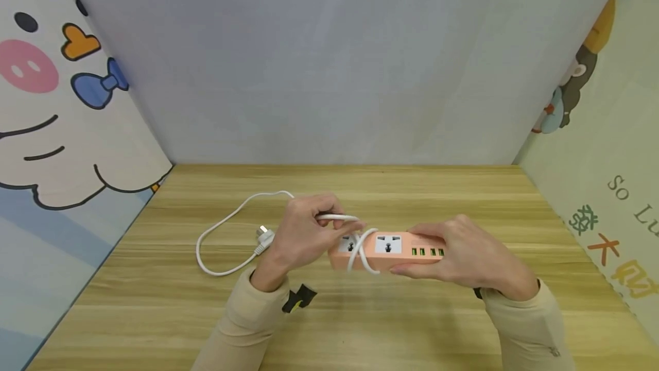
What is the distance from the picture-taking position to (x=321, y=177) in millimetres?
734

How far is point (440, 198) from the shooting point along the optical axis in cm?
66.6

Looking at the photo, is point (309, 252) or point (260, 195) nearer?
point (309, 252)

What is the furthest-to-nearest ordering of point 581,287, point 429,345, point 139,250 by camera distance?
point 139,250 → point 581,287 → point 429,345

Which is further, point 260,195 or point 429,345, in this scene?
point 260,195

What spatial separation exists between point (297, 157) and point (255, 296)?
515 mm

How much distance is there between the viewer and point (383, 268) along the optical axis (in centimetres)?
34.1

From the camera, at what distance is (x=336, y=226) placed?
1.086 ft

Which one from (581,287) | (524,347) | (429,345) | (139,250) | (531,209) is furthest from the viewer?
(531,209)

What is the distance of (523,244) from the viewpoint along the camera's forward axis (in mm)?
560

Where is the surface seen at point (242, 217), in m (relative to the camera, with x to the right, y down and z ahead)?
(-0.217, 0.082, 0.619)

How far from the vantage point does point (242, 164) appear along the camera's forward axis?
0.775m

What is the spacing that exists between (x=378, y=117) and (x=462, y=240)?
463 millimetres

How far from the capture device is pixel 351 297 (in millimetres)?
489

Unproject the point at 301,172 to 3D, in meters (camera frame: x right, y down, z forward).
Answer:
(-0.095, -0.044, 0.753)

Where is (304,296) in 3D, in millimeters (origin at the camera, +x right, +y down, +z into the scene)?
(-42, 174, 375)

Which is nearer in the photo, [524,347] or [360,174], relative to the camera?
[524,347]

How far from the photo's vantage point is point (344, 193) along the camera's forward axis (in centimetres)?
68.0

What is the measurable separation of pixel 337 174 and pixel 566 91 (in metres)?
0.574

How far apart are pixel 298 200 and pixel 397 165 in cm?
50.8

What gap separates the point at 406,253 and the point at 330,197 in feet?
0.399

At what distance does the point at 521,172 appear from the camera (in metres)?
0.737

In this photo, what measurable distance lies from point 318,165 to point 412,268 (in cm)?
51.2
